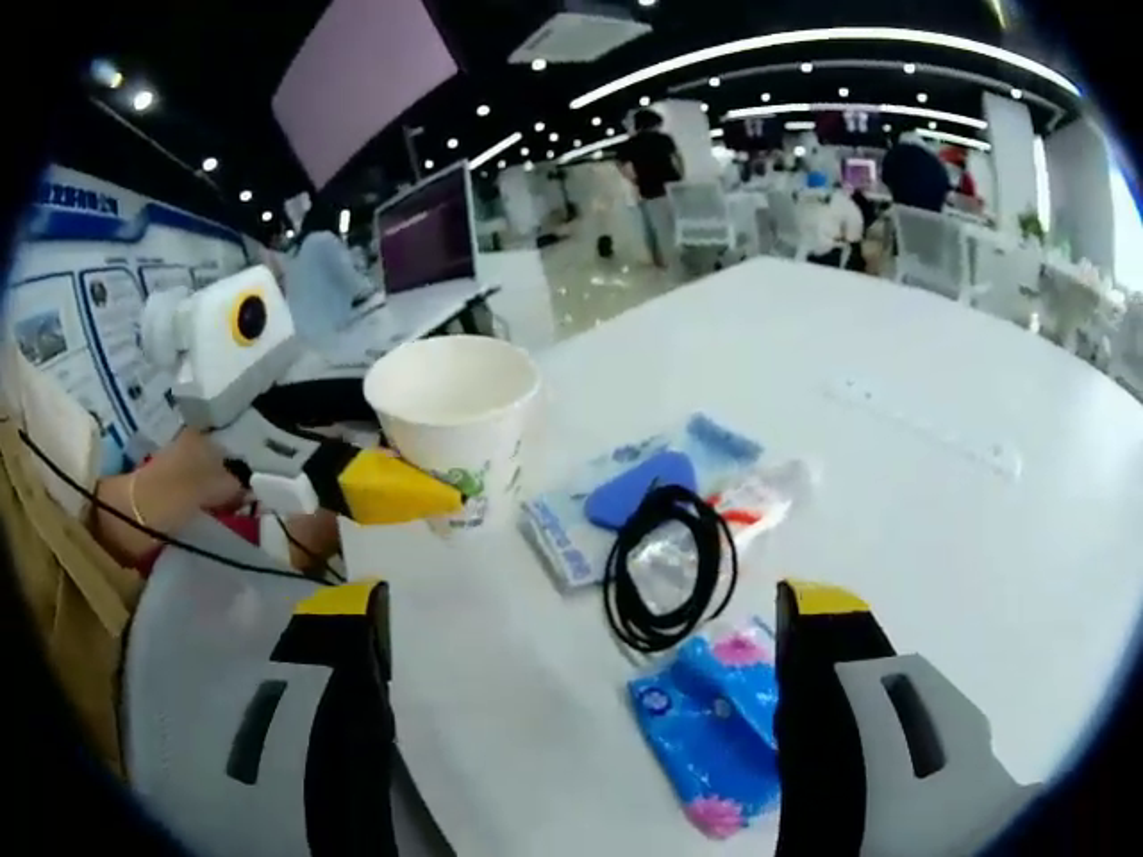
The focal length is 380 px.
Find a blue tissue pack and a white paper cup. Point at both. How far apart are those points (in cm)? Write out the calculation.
Blue tissue pack: at (704, 709), depth ≈ 16.4 cm
White paper cup: at (431, 402), depth ≈ 15.9 cm
Offset across the image ≈ 22.4 cm
Depth offset = 16.4 - 15.9 = 0.5 cm
Straight-line distance = √(offset across the image² + depth offset²) = √(22.4² + 0.5²) = 22.4 cm
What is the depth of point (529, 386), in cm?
14.7
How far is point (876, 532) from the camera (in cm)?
23.0
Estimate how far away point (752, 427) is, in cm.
38.0
